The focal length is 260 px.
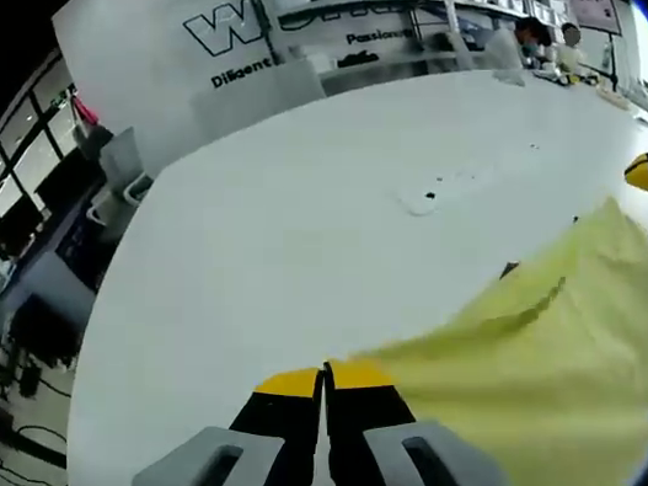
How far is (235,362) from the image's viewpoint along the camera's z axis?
0.582 ft

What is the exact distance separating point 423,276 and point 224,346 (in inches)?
6.66

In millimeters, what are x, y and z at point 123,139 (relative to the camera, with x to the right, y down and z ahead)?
(-1356, -721, 1290)

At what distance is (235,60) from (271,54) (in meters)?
0.316

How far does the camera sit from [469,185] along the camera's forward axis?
0.256m

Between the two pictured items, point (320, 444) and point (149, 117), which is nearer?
point (320, 444)

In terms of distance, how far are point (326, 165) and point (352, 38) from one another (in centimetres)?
239.6

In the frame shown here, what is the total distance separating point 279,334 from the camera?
0.618ft

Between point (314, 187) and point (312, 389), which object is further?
point (314, 187)

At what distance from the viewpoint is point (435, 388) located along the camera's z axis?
12.1 centimetres

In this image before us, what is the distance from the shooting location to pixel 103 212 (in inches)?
53.92

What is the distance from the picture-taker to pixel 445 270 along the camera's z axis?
0.190 meters

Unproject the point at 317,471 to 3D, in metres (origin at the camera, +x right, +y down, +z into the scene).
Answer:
(-0.001, 0.129, 0.106)

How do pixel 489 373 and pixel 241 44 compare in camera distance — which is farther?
pixel 241 44

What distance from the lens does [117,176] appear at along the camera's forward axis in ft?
4.538

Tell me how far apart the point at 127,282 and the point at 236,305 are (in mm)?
219

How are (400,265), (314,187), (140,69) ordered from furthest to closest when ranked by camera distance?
(140,69)
(314,187)
(400,265)

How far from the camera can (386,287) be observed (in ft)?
0.640

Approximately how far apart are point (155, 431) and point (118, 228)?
5.627ft

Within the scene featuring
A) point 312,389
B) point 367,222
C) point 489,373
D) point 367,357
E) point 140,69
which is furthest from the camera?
point 140,69

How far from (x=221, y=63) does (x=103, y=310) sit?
7.454 feet

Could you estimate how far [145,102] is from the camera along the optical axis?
160.0 cm

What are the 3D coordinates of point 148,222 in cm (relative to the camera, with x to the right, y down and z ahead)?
(-33.7, -4.2, 42.0)
